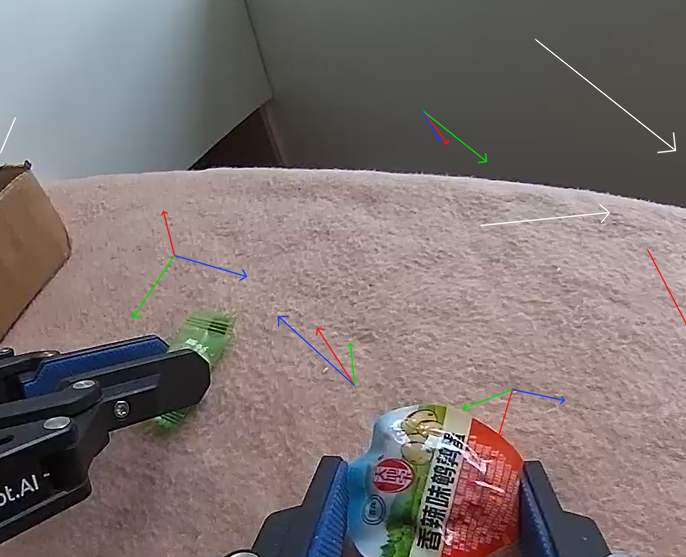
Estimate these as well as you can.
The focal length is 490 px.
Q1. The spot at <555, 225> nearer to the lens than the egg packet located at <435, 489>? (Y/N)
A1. N

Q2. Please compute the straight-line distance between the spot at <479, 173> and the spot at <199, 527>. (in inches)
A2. About 25.7 in

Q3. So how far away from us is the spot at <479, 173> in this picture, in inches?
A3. About 27.2 in

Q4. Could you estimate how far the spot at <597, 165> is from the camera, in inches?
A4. About 23.1 in

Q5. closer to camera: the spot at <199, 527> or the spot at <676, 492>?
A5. The spot at <676, 492>

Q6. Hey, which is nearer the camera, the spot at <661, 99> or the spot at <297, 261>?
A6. The spot at <297, 261>

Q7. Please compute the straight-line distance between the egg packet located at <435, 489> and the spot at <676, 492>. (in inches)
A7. About 2.6 in

